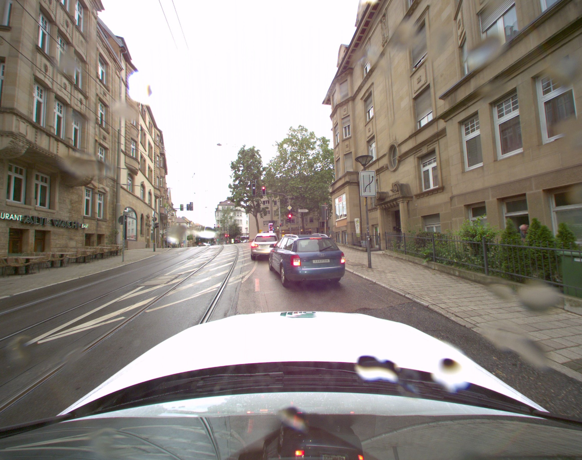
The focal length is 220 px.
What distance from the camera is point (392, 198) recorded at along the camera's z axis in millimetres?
12852

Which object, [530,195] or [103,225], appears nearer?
[530,195]

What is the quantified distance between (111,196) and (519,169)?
24.5 metres

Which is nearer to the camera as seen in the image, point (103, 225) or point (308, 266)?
point (308, 266)

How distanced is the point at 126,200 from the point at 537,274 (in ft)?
88.6

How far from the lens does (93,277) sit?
914 cm

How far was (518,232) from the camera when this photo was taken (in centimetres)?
516

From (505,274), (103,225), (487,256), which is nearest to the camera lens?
(505,274)

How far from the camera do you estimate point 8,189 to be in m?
9.64

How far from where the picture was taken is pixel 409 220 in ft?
40.5

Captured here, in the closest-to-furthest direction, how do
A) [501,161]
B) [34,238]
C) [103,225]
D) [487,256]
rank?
[487,256]
[501,161]
[34,238]
[103,225]

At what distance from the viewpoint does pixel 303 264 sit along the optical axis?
5.56 m

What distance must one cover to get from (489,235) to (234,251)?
1580cm

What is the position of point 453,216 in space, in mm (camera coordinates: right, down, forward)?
(6239, -484, 8571)

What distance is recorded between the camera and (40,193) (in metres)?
11.5

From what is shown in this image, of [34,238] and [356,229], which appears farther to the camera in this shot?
[356,229]

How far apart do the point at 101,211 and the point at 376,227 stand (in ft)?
69.8

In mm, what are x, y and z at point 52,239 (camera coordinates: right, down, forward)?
(-13311, 585, 11957)

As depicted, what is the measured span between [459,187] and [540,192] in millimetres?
2437

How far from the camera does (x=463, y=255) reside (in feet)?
22.3

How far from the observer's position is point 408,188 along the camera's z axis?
1239 centimetres

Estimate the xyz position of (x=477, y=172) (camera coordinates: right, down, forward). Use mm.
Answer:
(6392, -1949, 7636)

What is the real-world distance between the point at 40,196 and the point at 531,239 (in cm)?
2004
